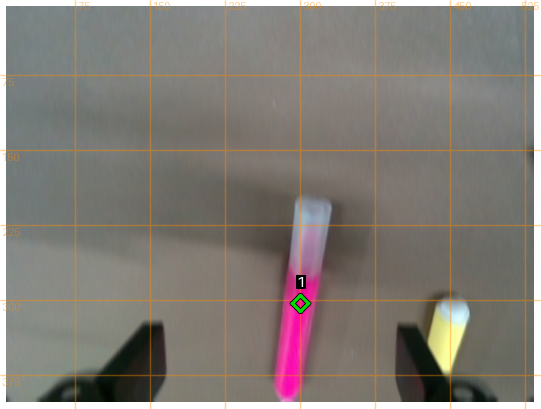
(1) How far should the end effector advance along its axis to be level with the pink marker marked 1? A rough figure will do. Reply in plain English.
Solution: Still 4 centimetres.
